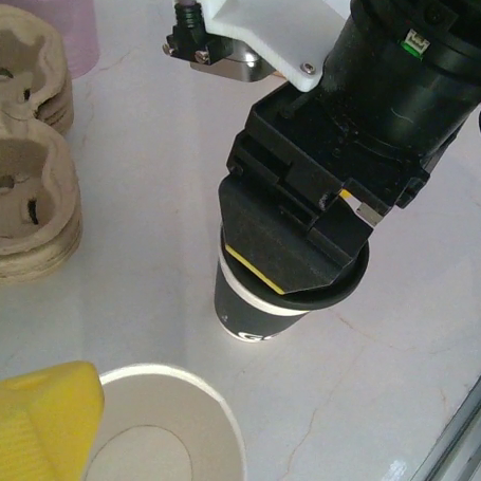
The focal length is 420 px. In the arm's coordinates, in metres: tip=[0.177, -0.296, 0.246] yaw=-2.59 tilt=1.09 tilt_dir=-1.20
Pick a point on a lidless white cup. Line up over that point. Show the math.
Lidless white cup: at (167, 428)
Where the gripper would land: (219, 449)
Error right in the image: about -0.022 m
Error up in the image: about 0.019 m
Image right, in the arm's axes = (cos(yaw), sin(yaw)) = (cos(-2.59), sin(-2.59)) = (-0.852, -0.524)
Image up, in the arm's axes = (-sin(yaw), cos(yaw)) = (0.524, -0.852)
Move = error right * image right + error up * image up = -0.022 * (-0.852, -0.524) + 0.019 * (0.524, -0.852) = (0.029, -0.005) m
Goal = tip + move = (0.177, -0.296) + (0.029, -0.005) = (0.206, -0.301) m
Distance to move = sqrt(0.029^2 + (-0.005)^2) = 0.029 m
Lined up before the move (within 0.02 m)? 0.029 >= 0.02, so no
